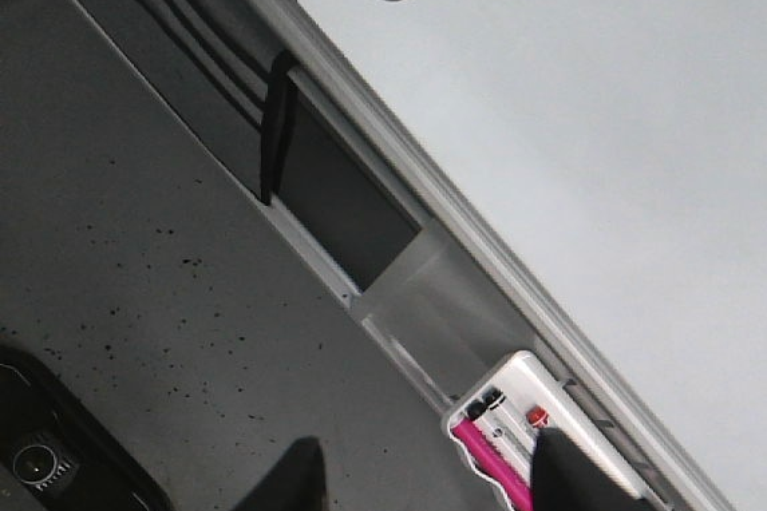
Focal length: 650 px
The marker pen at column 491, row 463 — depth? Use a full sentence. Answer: The depth of the marker pen at column 491, row 463 is 45.6 cm.
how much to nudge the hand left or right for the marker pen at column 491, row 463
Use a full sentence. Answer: Compared with the fingertips, the marker pen at column 491, row 463 sits off to the side by 4.4 cm to the right.
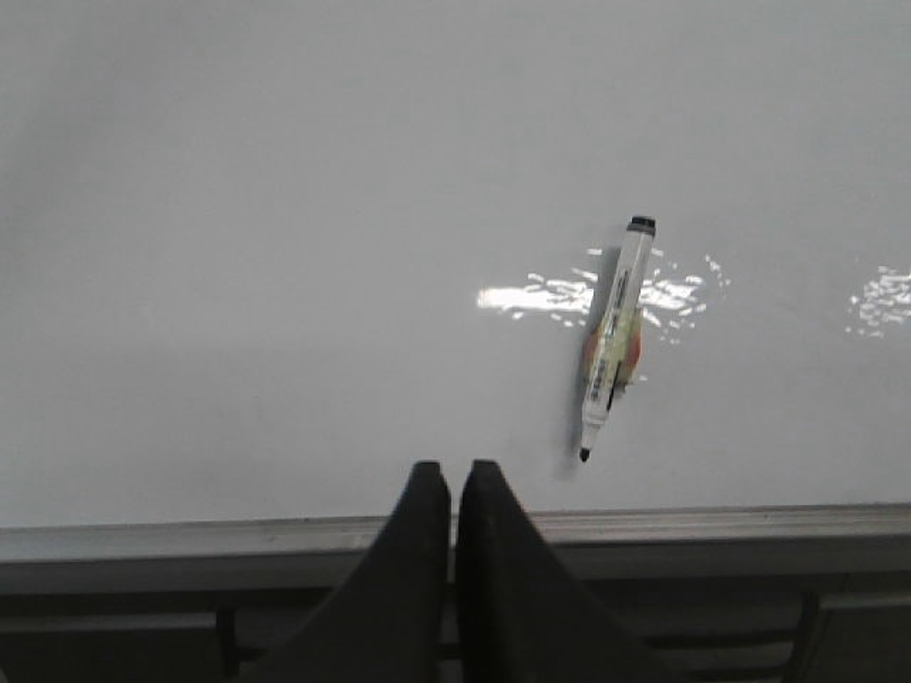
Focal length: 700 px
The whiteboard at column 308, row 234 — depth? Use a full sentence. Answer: The depth of the whiteboard at column 308, row 234 is 39.4 cm.
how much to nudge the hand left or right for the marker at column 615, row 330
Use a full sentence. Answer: Compared with the fingertips, the marker at column 615, row 330 sits off to the side by 8.8 cm to the right.
